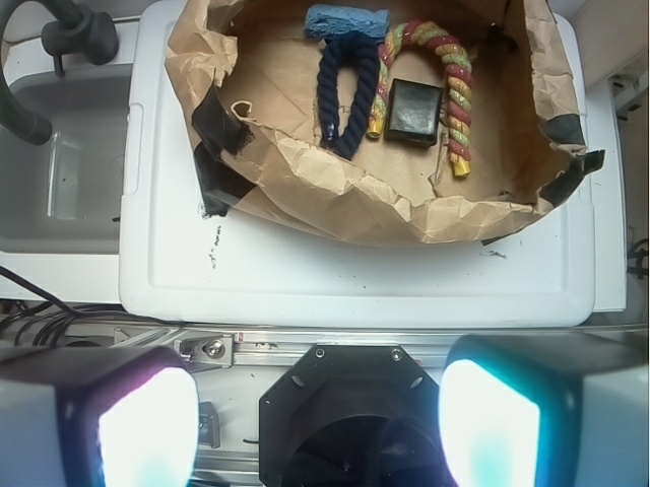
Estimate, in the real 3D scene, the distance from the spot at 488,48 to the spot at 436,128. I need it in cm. Approximately 9.5 centimetres
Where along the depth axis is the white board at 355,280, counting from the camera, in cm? Approximately 29.2 centimetres
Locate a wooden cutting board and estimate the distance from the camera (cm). Not found
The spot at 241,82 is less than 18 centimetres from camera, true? No
